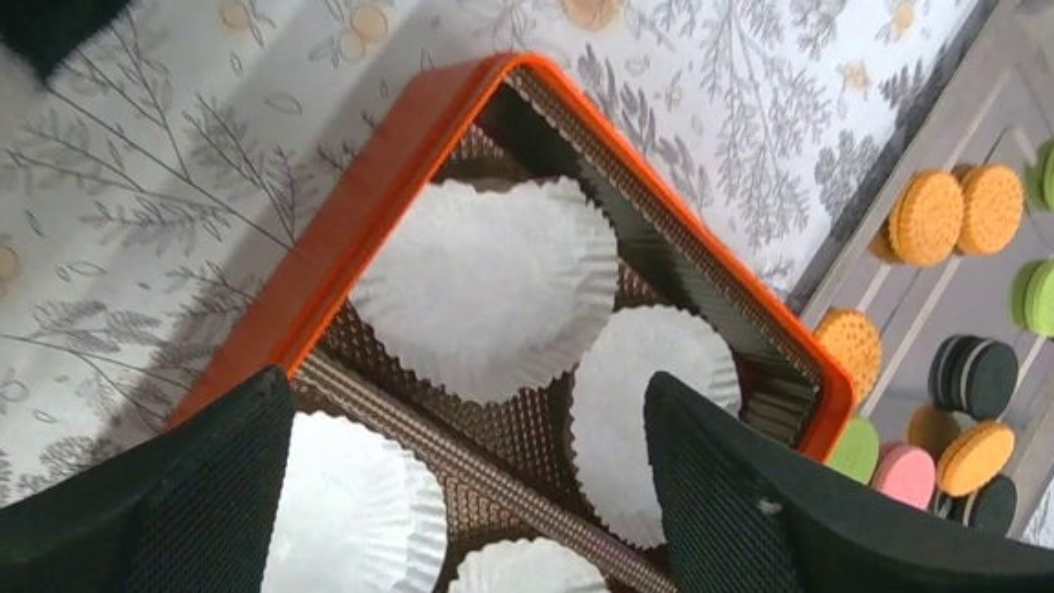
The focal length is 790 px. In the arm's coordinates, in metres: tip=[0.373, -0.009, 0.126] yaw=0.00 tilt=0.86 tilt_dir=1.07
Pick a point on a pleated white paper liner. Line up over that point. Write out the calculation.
Pleated white paper liner: at (485, 291)
Spot straight below the gripper: (344, 319)
Gap right in the picture ≈ 0.068 m
Gap up in the picture ≈ -0.004 m
Picture right, in the arm's axes = (cos(yaw), sin(yaw)) = (cos(0.00), sin(0.00)) = (1.000, 0.000)
Picture up, in the arm's axes = (-sin(yaw), cos(yaw)) = (0.000, 1.000)
Move = gap right * picture right + gap up * picture up = 0.068 * (1.000, 0.000) + (-0.004) * (0.000, 1.000) = (0.068, -0.004) m
Goal = tip + move = (0.373, -0.009) + (0.068, -0.004) = (0.441, -0.013) m
Length of the move = sqrt(0.068^2 + (-0.004)^2) = 0.068 m
Lined up before moving (within 0.02 m)? 0.068 >= 0.02, so no
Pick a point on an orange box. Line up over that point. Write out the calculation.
Orange box: at (527, 136)
Spot straight below the gripper: (344, 319)
Gap right in the picture ≈ 0.071 m
Gap up in the picture ≈ 0.050 m
Picture right, in the arm's axes = (cos(yaw), sin(yaw)) = (cos(0.00), sin(0.00)) = (1.000, 0.000)
Picture up, in the arm's axes = (-sin(yaw), cos(yaw)) = (0.000, 1.000)
Move = gap right * picture right + gap up * picture up = 0.071 * (1.000, 0.000) + 0.050 * (0.000, 1.000) = (0.071, 0.050) m
Goal = tip + move = (0.373, -0.009) + (0.071, 0.050) = (0.444, 0.041) m
Length of the move = sqrt(0.071^2 + 0.050^2) = 0.087 m
Lined up before moving (within 0.02 m)? 0.087 >= 0.02, so no
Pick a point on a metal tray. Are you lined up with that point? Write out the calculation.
Metal tray: at (1023, 96)
Spot straight below the gripper: (344, 319)
Gap right in the picture ≈ 0.400 m
Gap up in the picture ≈ 0.081 m
Picture right, in the arm's axes = (cos(yaw), sin(yaw)) = (cos(0.00), sin(0.00)) = (1.000, 0.000)
Picture up, in the arm's axes = (-sin(yaw), cos(yaw)) = (0.000, 1.000)
Move = gap right * picture right + gap up * picture up = 0.400 * (1.000, 0.000) + 0.081 * (0.000, 1.000) = (0.400, 0.081) m
Goal = tip + move = (0.373, -0.009) + (0.400, 0.081) = (0.773, 0.072) m
Length of the move = sqrt(0.400^2 + 0.081^2) = 0.408 m
Lined up (within 0.02 m)? 0.408 >= 0.02, so no
